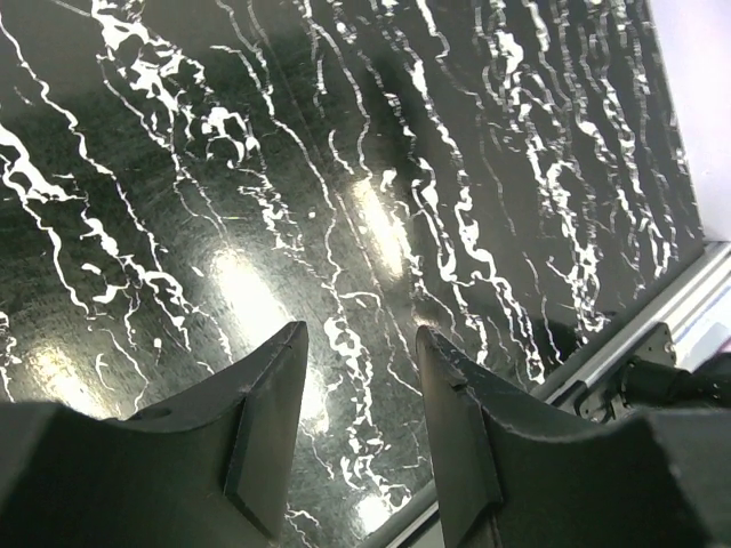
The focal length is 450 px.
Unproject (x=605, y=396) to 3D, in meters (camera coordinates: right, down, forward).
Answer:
(0.297, 0.148, 0.549)

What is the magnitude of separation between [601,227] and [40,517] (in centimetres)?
60.4

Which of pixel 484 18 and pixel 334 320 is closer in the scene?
pixel 334 320

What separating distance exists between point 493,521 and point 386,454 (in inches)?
14.67

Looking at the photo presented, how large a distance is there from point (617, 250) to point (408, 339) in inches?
12.82

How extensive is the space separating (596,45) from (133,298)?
57.1cm

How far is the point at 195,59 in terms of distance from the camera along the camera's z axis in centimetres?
32.6

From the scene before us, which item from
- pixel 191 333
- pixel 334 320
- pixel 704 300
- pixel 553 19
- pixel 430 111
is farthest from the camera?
pixel 704 300

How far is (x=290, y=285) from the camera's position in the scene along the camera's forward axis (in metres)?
0.369

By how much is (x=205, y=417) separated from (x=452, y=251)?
0.391 metres

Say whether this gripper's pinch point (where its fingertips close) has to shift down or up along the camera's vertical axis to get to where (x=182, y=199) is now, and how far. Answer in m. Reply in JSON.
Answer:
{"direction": "up", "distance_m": 0.078}

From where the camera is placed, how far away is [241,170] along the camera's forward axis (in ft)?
1.134

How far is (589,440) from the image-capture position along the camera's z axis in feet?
0.138

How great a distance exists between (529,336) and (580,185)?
0.191 metres

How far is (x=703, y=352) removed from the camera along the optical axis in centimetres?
66.7

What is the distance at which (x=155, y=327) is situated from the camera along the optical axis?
1.061ft

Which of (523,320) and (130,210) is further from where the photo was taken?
(523,320)

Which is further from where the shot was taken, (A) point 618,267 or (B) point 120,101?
(A) point 618,267

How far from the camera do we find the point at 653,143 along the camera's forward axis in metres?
0.586

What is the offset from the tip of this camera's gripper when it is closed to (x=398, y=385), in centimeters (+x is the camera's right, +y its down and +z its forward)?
(3.1, 8.2, 27.3)

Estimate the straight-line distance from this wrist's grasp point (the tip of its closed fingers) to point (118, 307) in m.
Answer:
0.238

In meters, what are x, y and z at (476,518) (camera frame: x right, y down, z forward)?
(0.019, 0.041, 0.075)

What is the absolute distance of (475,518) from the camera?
0.076m

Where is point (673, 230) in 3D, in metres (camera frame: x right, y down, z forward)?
(0.429, -0.068, 0.617)

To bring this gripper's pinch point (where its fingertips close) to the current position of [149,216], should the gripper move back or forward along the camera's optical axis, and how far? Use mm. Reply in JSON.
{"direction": "forward", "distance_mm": 169}

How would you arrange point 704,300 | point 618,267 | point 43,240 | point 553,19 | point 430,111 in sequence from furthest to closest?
point 704,300
point 618,267
point 553,19
point 430,111
point 43,240

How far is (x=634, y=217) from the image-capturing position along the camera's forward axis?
57.5 centimetres
